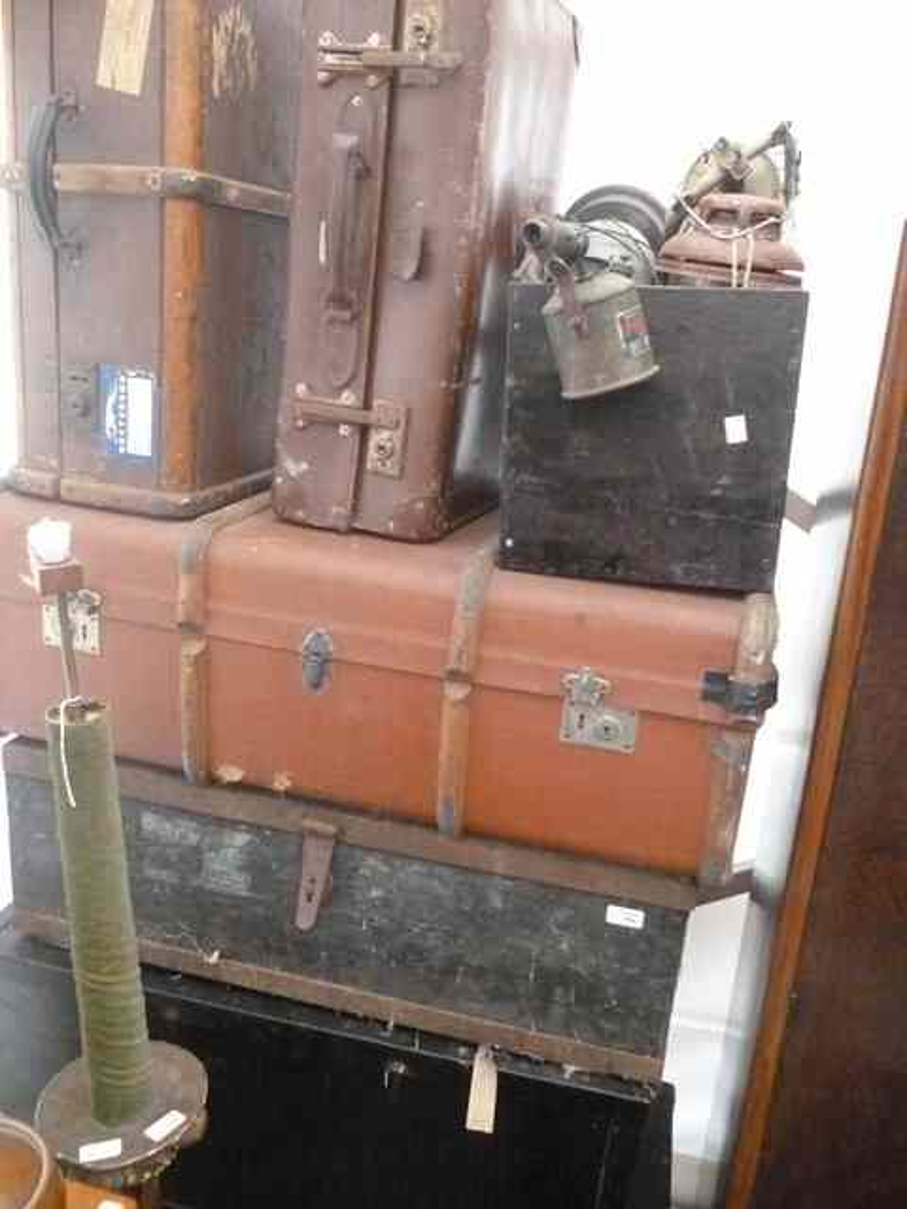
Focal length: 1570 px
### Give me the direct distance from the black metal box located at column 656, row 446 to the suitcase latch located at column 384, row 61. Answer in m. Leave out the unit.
0.41

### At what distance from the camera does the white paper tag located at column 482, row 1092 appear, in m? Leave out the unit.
1.47

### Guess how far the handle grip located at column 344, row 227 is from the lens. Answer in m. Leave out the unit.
1.40

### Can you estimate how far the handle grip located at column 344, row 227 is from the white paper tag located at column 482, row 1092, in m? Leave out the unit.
0.81

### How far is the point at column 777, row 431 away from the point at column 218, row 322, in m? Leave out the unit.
0.54

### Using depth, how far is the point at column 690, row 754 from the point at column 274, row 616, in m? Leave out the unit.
0.40

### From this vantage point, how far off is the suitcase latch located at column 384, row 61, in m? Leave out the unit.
1.37

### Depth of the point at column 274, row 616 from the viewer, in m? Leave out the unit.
1.45

